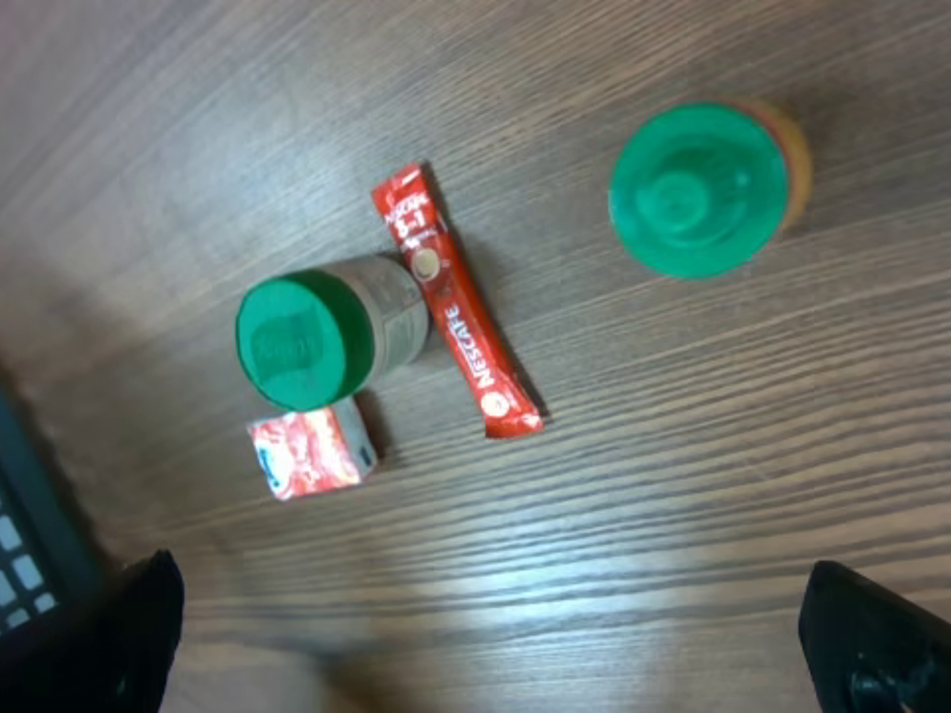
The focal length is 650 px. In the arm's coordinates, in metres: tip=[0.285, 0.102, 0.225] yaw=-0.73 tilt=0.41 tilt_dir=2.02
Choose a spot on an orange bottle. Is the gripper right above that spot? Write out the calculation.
Orange bottle: pixel (706, 189)
Going straight down, the gripper lands at: (680, 302)
Gap right in the picture ≈ 0.020 m
Gap up in the picture ≈ 0.056 m
Picture right, in the arm's axes = (cos(yaw), sin(yaw)) = (cos(-0.73), sin(-0.73)) = (0.745, -0.667)
Picture up, in the arm's axes = (-sin(yaw), cos(yaw)) = (0.667, 0.745)
Move = gap right × picture right + gap up × picture up = 0.020 × (0.745, -0.667) + 0.056 × (0.667, 0.745) = (0.052, 0.028) m
Goal = tip + move = (0.285, 0.102) + (0.052, 0.028) = (0.337, 0.130) m
Distance to move = √(0.052² + 0.028²) = 0.059 m
Lined up (within 0.02 m)? 0.059 ≥ 0.02, so no
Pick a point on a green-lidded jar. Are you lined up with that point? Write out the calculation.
Green-lidded jar: pixel (302, 339)
Going straight down, the gripper lands at: (680, 302)
Gap right in the picture ≈ -0.157 m
Gap up in the picture ≈ -0.015 m
Picture right, in the arm's axes = (cos(yaw), sin(yaw)) = (cos(-0.73), sin(-0.73)) = (0.745, -0.667)
Picture up, in the arm's axes = (-sin(yaw), cos(yaw)) = (0.667, 0.745)
Move = gap right × picture right + gap up × picture up = -0.157 × (0.745, -0.667) + (-0.015) × (0.667, 0.745) = (-0.127, 0.094) m
Goal = tip + move = (0.285, 0.102) + (-0.127, 0.094) = (0.158, 0.196) m
Distance to move = √((-0.127)² + 0.094²) = 0.158 m
Lined up (within 0.02 m)? 0.158 ≥ 0.02, so no
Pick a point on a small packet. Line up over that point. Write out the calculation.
Small packet: pixel (310, 454)
Going straight down, the gripper lands at: (680, 302)
Gap right in the picture ≈ -0.206 m
Gap up in the picture ≈ -0.105 m
Picture right, in the arm's axes = (cos(yaw), sin(yaw)) = (cos(-0.73), sin(-0.73)) = (0.745, -0.667)
Picture up, in the arm's axes = (-sin(yaw), cos(yaw)) = (0.667, 0.745)
Move = gap right × picture right + gap up × picture up = -0.206 × (0.745, -0.667) + (-0.105) × (0.667, 0.745) = (-0.224, 0.059) m
Goal = tip + move = (0.285, 0.102) + (-0.224, 0.059) = (0.061, 0.161) m
Distance to move = √((-0.224)² + 0.059²) = 0.232 m
Lined up to begin with (within 0.02 m)? 0.232 ≥ 0.02, so no
